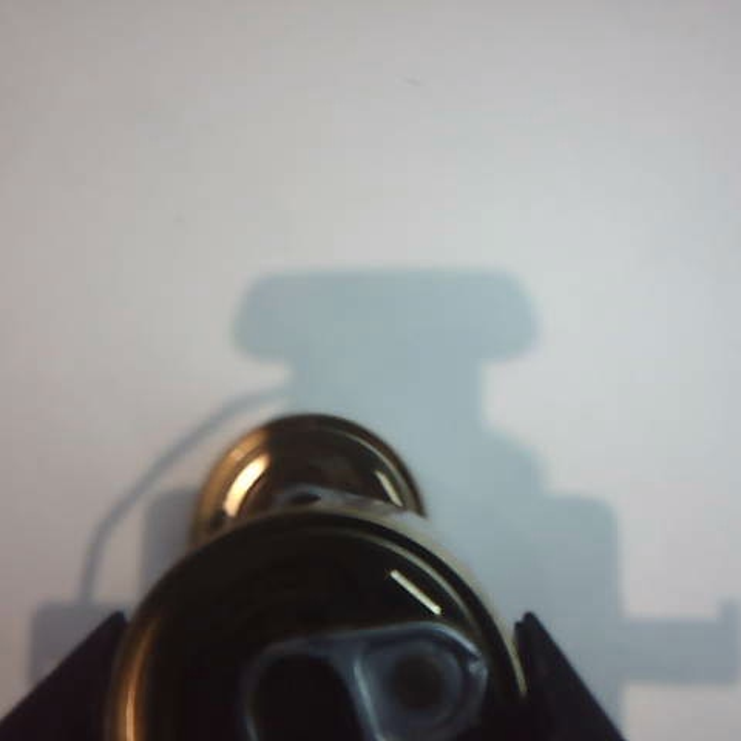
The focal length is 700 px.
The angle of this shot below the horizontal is 78°.
